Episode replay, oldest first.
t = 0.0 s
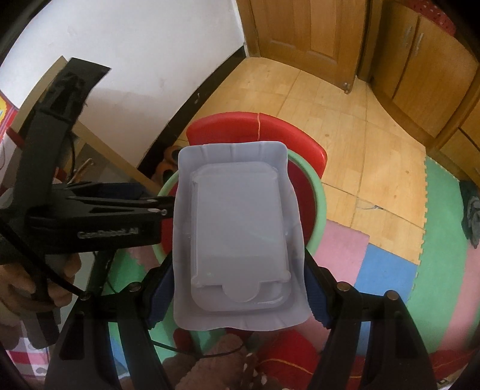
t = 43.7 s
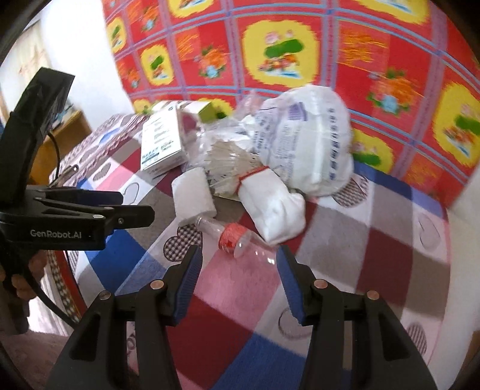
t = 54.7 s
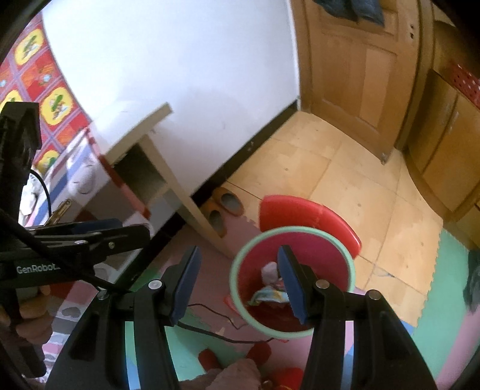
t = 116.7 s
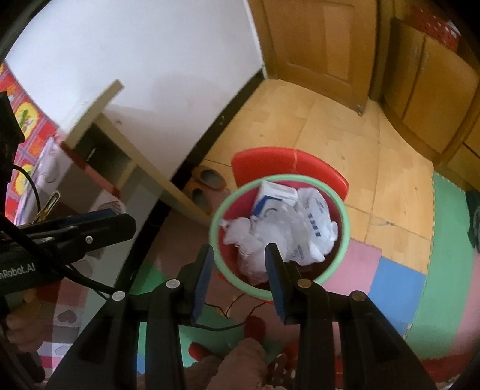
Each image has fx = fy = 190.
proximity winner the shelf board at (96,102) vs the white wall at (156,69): shelf board
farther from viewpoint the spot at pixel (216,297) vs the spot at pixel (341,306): spot at pixel (216,297)
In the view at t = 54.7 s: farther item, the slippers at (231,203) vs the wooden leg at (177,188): slippers
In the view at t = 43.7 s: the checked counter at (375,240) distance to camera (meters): 0.163
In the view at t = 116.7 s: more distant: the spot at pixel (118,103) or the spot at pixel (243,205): spot at pixel (118,103)
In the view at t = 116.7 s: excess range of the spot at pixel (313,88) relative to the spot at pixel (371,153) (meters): 0.291
